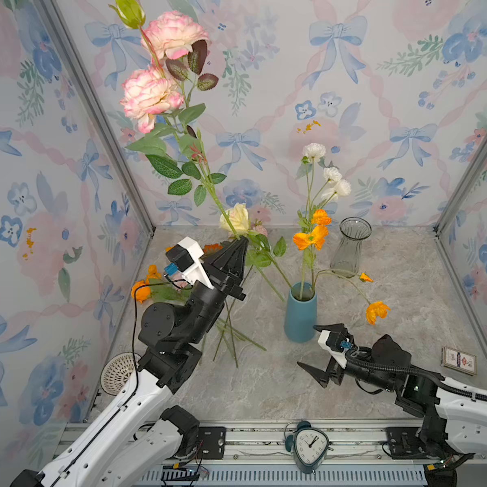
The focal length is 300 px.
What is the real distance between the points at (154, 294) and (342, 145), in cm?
80.3
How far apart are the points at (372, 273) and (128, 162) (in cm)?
93.6
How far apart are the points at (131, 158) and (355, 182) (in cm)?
78.7
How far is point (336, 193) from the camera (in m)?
0.773
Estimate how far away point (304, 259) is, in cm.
70.5
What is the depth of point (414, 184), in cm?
111.8
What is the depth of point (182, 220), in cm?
124.4
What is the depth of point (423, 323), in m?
0.971
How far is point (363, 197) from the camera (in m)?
1.162
